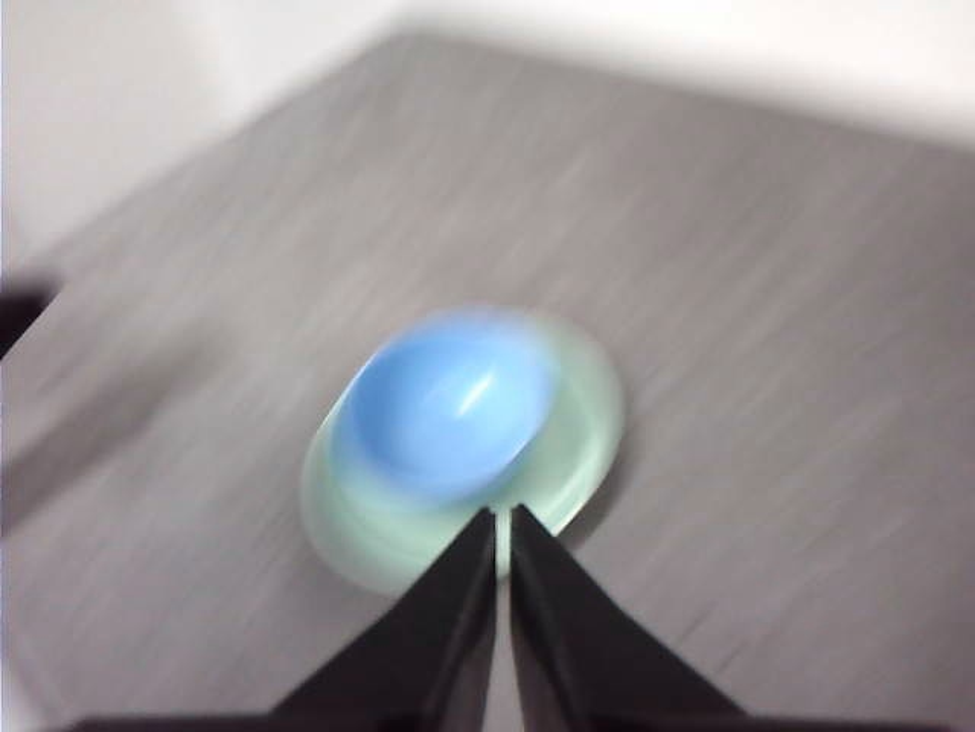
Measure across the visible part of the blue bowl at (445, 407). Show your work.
Physical size ≈ 11.9 cm
Edges: (384, 346), (518, 454)
Size in pixels = sqrt((518 - 384)^2 + (454 - 346)^2) = 172 px
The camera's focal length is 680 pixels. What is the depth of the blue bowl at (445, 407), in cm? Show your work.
Depth = focal length * physical size / size in pixels = 680 * 11.9 / 172 = 47.0 cm
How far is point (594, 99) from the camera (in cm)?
77.2
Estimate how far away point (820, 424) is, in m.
0.454
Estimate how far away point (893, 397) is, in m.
0.462
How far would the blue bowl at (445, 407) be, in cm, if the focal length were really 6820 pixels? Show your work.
Depth = focal length * physical size / size in pixels = 6820 * 11.9 / 172 = 471.8 cm
